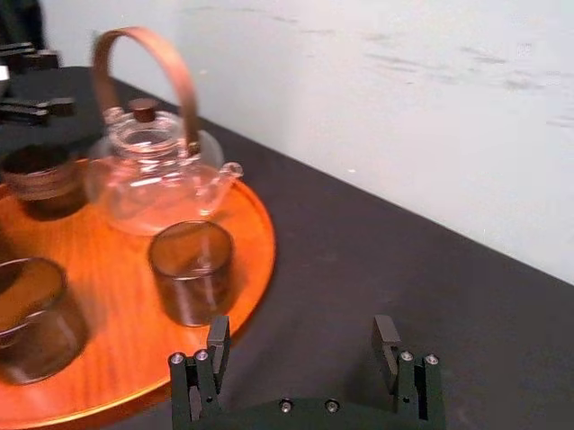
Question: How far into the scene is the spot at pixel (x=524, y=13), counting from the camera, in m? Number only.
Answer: 0.298

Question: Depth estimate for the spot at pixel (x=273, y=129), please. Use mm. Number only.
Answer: 543

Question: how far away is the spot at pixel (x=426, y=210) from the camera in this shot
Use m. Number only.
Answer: 0.439

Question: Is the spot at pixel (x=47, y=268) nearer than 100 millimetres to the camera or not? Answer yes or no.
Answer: No

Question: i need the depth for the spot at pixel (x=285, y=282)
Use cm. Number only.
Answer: 33.8

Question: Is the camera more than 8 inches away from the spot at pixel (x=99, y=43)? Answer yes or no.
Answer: Yes

